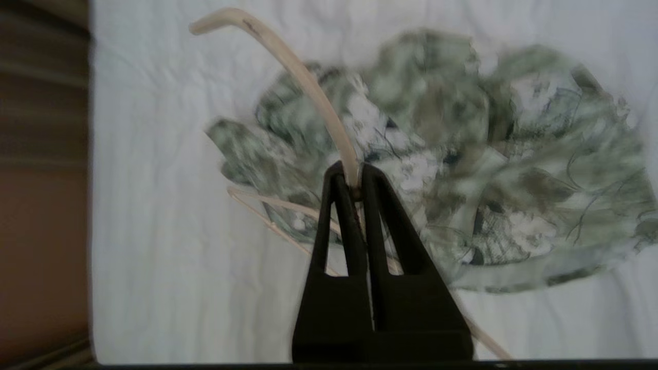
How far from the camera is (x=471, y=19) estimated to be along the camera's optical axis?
1.324ft

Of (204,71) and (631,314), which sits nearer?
(631,314)

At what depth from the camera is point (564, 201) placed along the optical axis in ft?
1.10

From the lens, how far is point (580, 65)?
0.35 m

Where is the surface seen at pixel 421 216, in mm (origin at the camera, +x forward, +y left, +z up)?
(397, -110, -37)

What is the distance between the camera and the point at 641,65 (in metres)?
0.33

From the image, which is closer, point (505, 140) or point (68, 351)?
point (505, 140)

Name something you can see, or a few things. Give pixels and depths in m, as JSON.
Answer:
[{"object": "shirt", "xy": [489, 169], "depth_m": 0.347}]

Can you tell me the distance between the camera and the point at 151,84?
0.64 metres

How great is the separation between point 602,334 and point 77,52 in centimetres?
181.5

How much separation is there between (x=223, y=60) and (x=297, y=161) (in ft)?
0.81

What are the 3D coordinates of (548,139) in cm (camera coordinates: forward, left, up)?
(31.5, -21.0, 4.4)

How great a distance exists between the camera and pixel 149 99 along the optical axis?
644 millimetres

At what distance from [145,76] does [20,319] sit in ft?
4.01

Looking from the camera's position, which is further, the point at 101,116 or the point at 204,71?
the point at 101,116

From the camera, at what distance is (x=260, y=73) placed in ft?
1.76

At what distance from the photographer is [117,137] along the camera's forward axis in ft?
2.25

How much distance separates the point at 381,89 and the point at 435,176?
11.8cm
